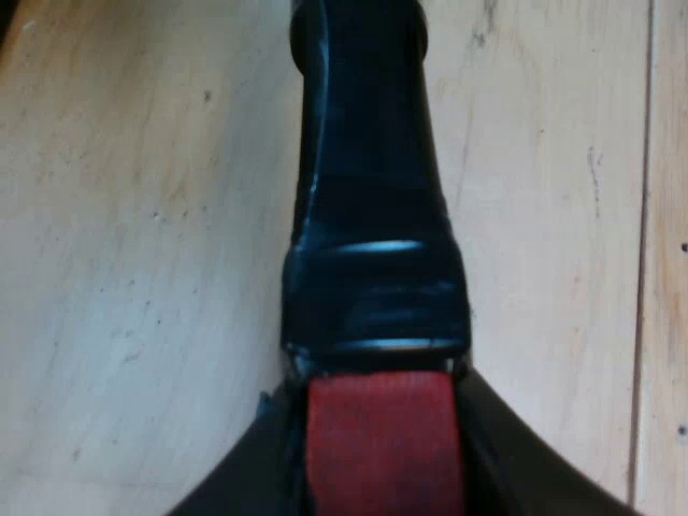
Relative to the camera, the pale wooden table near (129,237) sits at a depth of 23.8 centimetres.
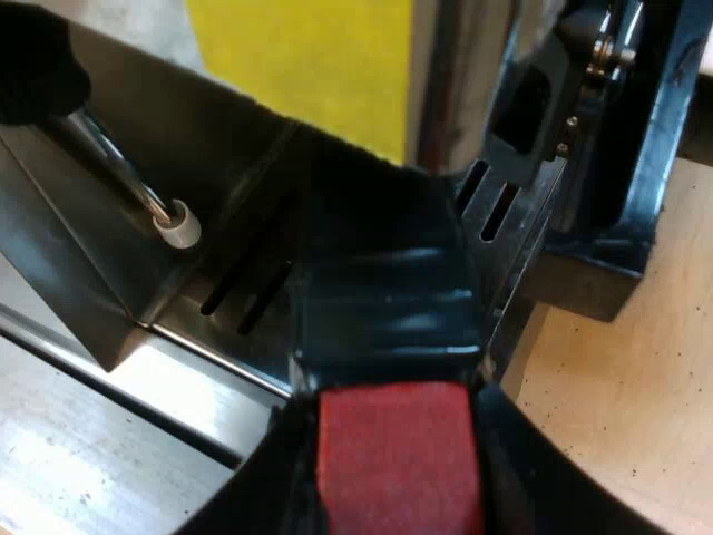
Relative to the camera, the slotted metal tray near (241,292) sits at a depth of 25.1 centimetres.
